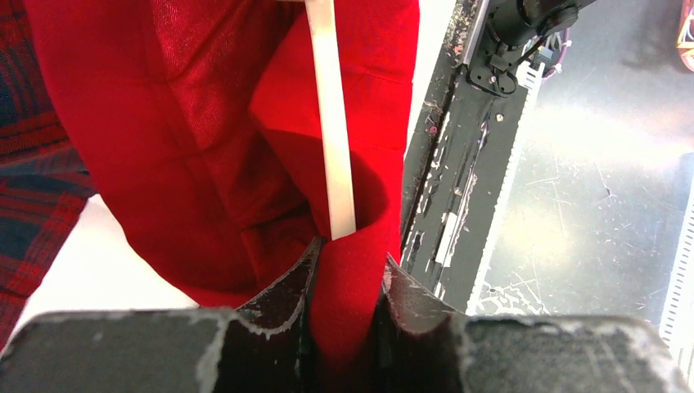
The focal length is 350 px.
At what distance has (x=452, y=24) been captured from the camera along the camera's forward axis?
50.9cm

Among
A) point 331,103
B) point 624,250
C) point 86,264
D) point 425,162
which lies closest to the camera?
point 331,103

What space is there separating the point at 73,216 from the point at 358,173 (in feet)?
1.297

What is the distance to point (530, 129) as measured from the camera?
0.527 m

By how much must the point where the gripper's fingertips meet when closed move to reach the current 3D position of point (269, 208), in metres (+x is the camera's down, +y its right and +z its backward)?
(-0.013, -0.044, -0.046)

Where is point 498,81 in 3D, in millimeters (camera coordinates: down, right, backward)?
(-167, 211, -507)

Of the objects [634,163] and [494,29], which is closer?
[494,29]

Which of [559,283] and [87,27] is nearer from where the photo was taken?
[87,27]

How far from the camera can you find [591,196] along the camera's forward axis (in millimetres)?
550

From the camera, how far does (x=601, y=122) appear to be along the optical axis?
0.561 meters

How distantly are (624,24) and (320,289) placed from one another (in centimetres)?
74.5

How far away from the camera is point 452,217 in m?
0.491

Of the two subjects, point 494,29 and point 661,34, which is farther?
point 661,34

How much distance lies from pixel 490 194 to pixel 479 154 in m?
0.060

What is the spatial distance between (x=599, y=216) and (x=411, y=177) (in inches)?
12.68

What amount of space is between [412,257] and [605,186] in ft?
1.136

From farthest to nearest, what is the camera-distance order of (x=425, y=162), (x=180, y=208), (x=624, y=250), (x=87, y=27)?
(x=624, y=250), (x=425, y=162), (x=180, y=208), (x=87, y=27)

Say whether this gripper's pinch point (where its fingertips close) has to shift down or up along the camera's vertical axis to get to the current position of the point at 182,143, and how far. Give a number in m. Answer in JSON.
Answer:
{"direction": "up", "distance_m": 0.046}

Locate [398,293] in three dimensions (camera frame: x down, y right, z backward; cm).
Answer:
(2.3, 1.1, -8.6)

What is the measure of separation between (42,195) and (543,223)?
24.98 inches

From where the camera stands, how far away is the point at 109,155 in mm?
174

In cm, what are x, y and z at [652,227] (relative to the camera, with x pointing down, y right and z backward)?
(4.8, 49.5, -57.8)

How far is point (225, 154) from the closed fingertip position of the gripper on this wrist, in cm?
8.5

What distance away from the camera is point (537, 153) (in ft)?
1.734

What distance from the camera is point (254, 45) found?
0.600 feet

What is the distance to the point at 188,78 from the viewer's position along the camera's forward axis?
17.2 centimetres

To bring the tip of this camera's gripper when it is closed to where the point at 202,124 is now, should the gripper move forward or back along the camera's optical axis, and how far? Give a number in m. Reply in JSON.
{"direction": "forward", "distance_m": 0.030}
